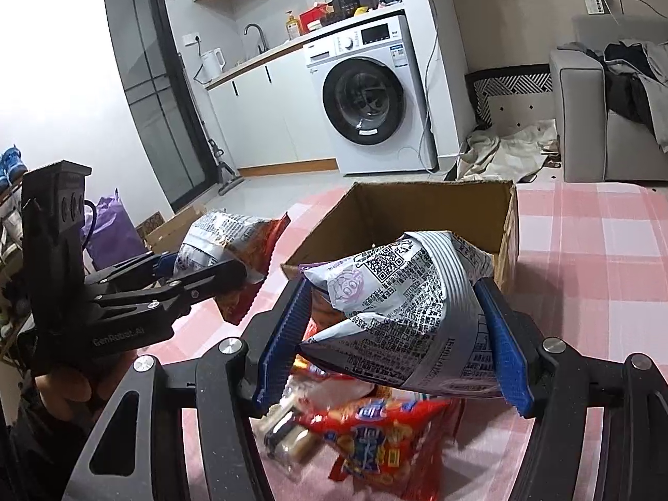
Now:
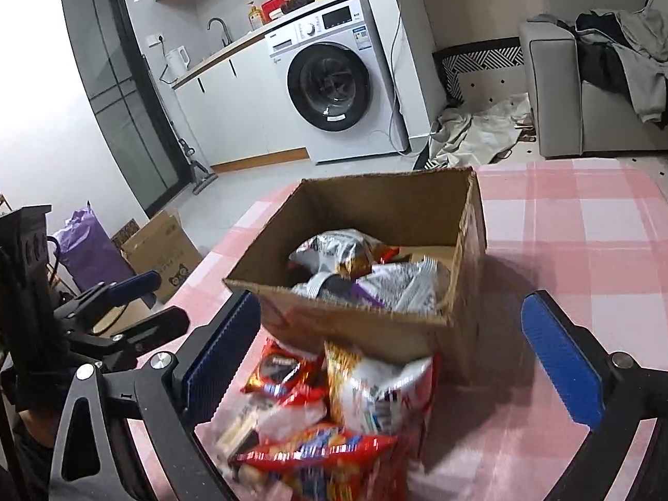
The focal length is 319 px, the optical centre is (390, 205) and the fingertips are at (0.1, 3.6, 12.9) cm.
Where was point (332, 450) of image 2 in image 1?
[390, 411]
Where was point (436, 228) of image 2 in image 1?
[481, 231]
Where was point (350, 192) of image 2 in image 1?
[400, 197]
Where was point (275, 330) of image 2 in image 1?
[323, 317]
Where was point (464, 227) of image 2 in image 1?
[508, 229]
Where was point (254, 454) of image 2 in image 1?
[312, 417]
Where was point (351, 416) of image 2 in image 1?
[400, 391]
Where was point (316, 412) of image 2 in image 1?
[364, 388]
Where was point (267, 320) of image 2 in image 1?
[318, 307]
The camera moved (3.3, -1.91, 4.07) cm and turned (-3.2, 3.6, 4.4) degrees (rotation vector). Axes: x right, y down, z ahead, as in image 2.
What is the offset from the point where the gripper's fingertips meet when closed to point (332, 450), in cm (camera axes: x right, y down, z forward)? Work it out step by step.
Same point in image 1: (390, 411)
Lens distortion: too large to triangulate
Depth: about 14.7 cm
Right of the camera: about -3.5 cm
Down from the camera: about 14.6 cm
Offset = (right, down, depth) - fingertips = (-3.5, 14.6, 14.7) - (0.1, 3.6, 12.9) = (-3.6, 11.0, 1.8) cm
Between the fingers? no
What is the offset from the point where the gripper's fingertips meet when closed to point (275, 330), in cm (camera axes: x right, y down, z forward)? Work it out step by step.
Same point in image 1: (323, 317)
Lens distortion: too large to triangulate
Depth: about 30.0 cm
Right of the camera: about -12.1 cm
Down from the camera: about 13.1 cm
Offset = (right, down, depth) - fingertips = (-12.1, 13.1, 30.0) - (0.1, 3.6, 12.9) = (-12.2, 9.5, 17.1) cm
Between the fingers? no
